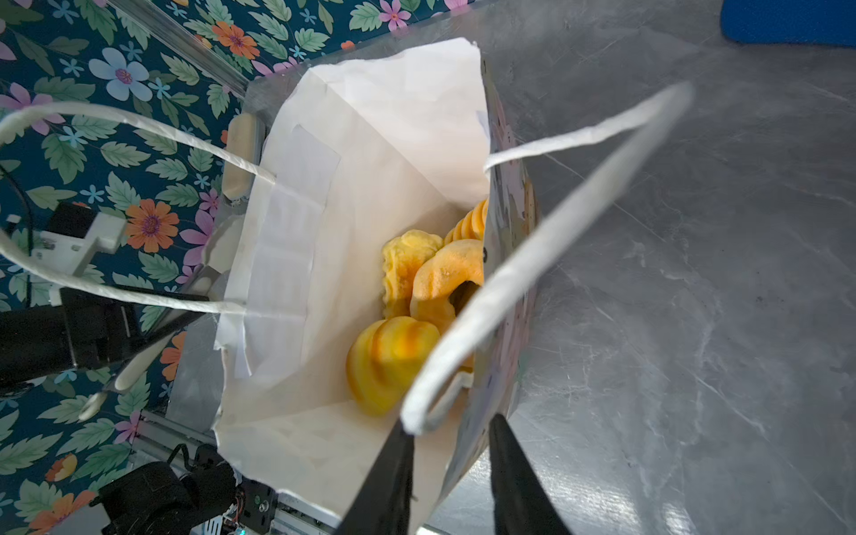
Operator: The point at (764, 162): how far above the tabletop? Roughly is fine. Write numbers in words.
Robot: Zero centimetres.
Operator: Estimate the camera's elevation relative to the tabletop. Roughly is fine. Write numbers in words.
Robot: Thirty-seven centimetres.
